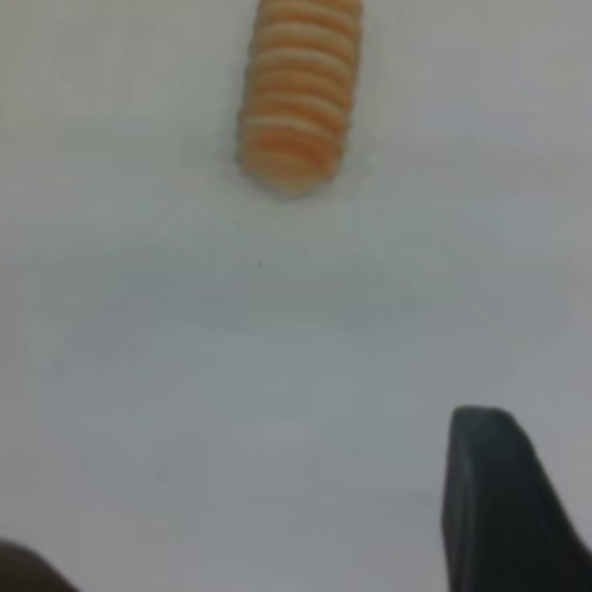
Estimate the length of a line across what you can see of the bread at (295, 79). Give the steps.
Real span ≈ 6.2 cm
Opposite edges: (244, 71), (354, 89)
Apparent span = sqrt((354 - 244)^2 + (89 - 71)^2) = 111 px
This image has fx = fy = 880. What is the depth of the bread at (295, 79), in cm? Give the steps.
Depth = focal length * real span / apparent span = 880 * 6.2 / 111 = 49.2 cm
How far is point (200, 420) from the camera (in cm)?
44.2
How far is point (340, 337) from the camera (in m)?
0.456
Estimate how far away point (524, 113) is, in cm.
50.9
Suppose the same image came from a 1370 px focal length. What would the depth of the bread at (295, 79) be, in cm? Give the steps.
Depth = focal length * real span / apparent span = 1370 * 6.2 / 111 = 76.5 cm
